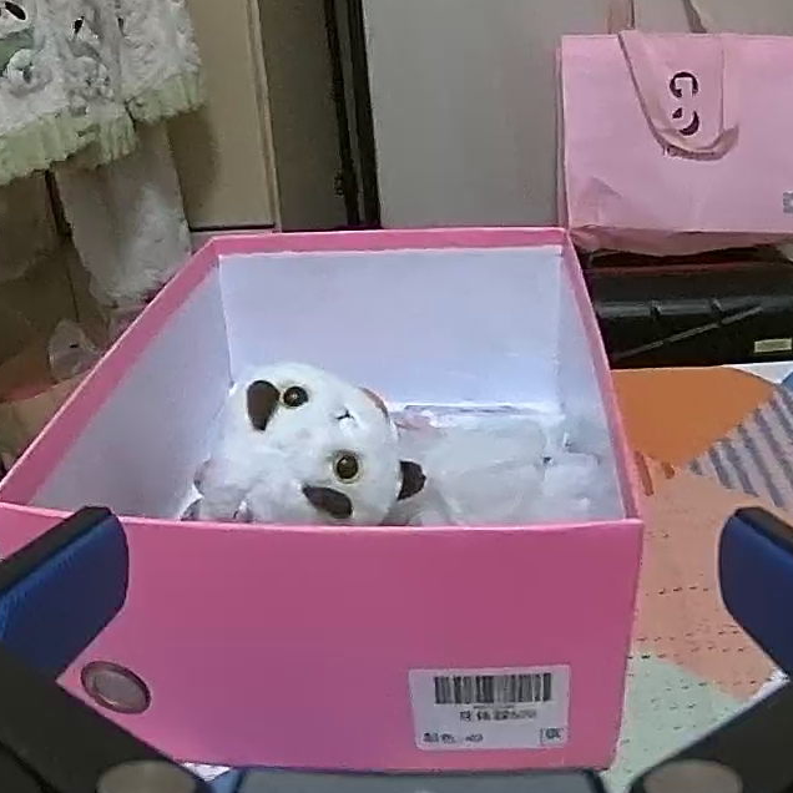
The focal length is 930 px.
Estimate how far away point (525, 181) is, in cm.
123.1
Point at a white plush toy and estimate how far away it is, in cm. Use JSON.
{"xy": [303, 450], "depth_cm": 32.1}
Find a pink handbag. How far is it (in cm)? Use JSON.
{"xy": [685, 135], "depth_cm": 108.0}
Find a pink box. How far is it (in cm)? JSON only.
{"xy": [282, 647], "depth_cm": 27.3}
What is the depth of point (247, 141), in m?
1.35
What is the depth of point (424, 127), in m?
1.21
